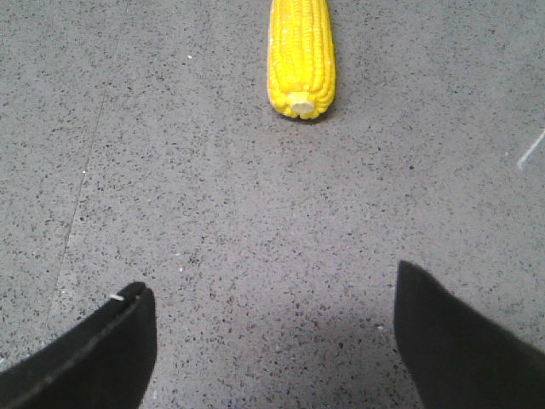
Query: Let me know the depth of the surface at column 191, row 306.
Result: approximately 0.258 m
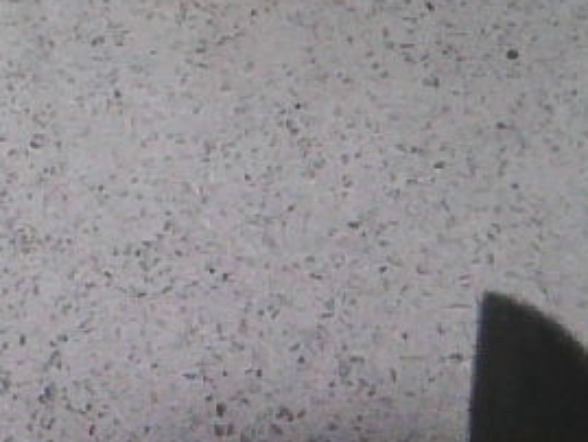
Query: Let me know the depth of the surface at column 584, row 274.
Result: approximately 0.291 m
